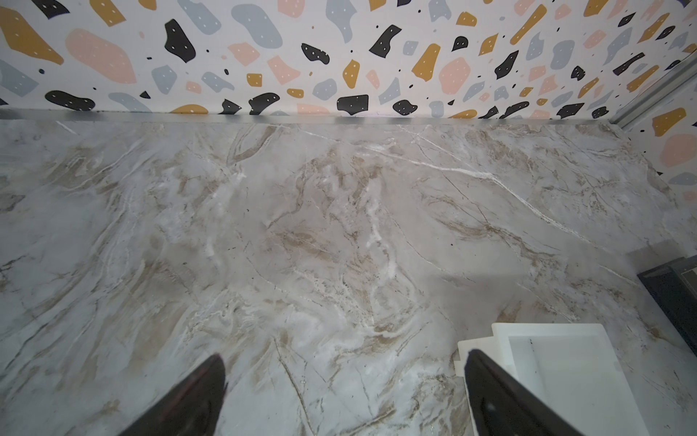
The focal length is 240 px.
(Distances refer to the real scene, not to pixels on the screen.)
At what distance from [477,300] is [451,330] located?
0.174 feet

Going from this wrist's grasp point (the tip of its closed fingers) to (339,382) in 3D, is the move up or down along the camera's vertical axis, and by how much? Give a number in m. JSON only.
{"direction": "down", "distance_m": 0.098}

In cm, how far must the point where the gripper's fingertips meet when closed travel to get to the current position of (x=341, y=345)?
17.4

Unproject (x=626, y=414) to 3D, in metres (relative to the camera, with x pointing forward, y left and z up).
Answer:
(0.207, -0.241, -0.154)

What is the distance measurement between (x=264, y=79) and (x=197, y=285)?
0.898 feet

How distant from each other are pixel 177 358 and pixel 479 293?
0.337 metres

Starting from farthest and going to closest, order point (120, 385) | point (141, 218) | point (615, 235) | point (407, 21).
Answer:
point (615, 235) → point (407, 21) → point (141, 218) → point (120, 385)

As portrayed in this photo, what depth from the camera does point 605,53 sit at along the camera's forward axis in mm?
427

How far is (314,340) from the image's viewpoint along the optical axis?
0.252 m

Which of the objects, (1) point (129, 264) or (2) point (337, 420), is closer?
(2) point (337, 420)

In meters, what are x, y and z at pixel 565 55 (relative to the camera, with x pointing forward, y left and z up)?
(0.416, -0.379, 0.267)

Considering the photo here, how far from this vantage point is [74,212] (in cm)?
26.2

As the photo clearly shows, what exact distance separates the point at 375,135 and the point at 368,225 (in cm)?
15.7

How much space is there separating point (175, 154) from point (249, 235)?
147 mm

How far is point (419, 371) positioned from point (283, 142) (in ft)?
1.056

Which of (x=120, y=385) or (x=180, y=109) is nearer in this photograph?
(x=120, y=385)

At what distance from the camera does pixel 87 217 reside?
262mm

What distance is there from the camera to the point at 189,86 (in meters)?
0.338

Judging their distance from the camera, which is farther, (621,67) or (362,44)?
(621,67)

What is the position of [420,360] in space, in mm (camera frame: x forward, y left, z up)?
(263, -82, -140)

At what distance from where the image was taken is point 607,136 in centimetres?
51.4

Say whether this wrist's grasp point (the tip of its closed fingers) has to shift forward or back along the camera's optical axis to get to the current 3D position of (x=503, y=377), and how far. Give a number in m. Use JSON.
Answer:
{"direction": "back", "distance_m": 0.020}

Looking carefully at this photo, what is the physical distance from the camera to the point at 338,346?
0.835 feet

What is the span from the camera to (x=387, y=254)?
309 mm

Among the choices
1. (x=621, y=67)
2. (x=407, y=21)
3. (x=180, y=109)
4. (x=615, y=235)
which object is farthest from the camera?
(x=621, y=67)

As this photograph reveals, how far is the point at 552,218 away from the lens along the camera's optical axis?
38.7cm

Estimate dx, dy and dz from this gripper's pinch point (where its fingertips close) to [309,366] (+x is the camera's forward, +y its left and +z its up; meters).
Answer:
(0.147, 0.036, -0.083)
